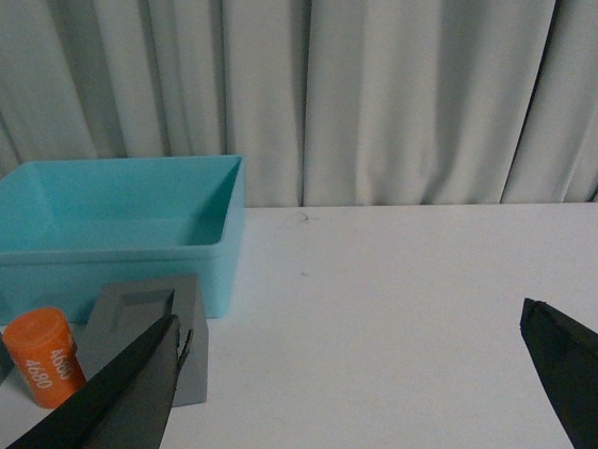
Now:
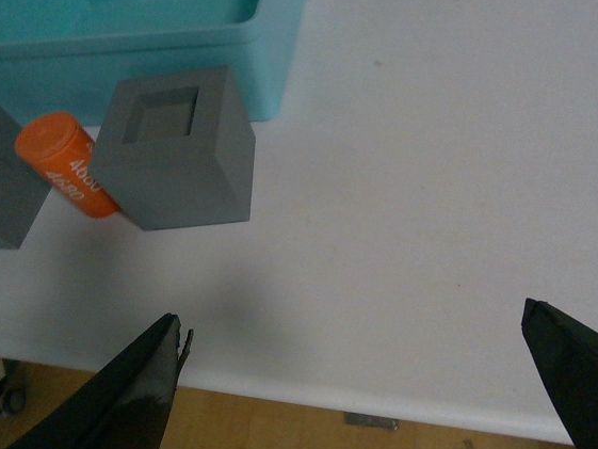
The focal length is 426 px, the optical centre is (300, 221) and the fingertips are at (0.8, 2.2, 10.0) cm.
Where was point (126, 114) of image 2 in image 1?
[112, 309]
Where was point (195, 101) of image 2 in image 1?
[168, 300]
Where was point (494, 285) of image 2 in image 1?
[412, 440]
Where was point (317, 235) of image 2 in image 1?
[266, 410]
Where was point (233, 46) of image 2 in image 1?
[202, 260]
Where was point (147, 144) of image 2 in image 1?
[125, 334]
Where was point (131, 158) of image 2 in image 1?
[112, 345]
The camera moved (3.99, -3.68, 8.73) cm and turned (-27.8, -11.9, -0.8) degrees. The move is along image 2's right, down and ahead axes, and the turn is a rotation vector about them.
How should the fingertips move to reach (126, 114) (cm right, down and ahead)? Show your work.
Same point in image 1: (112, 309)
Lens distortion: small
Without the rotation = (112, 309) rotated by (27.8, 11.9, 0.8) degrees = (209, 96)
Shift in x = 209 - 126 = 83 px
Pixels from centre = 209 - 300 = -91 px
Depth = (focal length × move right - pixels from centre × move ahead) / shift = (426 × 3.99 - (-91) × 8.73) / 83 = (1699.74 - (-794.43)) / 83 = 2494.17 / 83 = 30.1 cm
Right of the camera = (x - centre x) × depth / focal length = (126 - 300) × 30.1 / 426 = -12.3 cm
Down from the camera = (y - centre y) × depth / focal length = (114 - 221) × 30.1 / 426 = -7.6 cm
From the fingertips = (right, down, depth) - fingertips = (-12.3, -7.6, 30.1) - (0.8, 2.2, 10.0) = (-13.1, -9.8, 20.1) cm
Would closing now pinch that exact spot? no
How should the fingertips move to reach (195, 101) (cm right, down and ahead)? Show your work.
Same point in image 1: (168, 300)
Lens distortion: small
Without the rotation = (168, 300) rotated by (27.8, 11.9, 0.8) degrees = (260, 87)
Shift in x = 260 - 195 = 65 px
Pixels from centre = 260 - 300 = -40 px
Depth = (focal length × move right - pixels from centre × move ahead) / shift = (426 × 3.99 - (-40) × 8.73) / 65 = (1699.74 - (-349.2)) / 65 = 2048.94 / 65 = 31.5 cm
Right of the camera = (x - centre x) × depth / focal length = (195 - 300) × 31.5 / 426 = -7.8 cm
Down from the camera = (y - centre y) × depth / focal length = (101 - 221) × 31.5 / 426 = -8.9 cm
From the fingertips = (right, down, depth) - fingertips = (-7.8, -8.9, 31.5) - (0.8, 2.2, 10.0) = (-8.6, -11.1, 21.5) cm
Would closing now pinch that exact spot? no
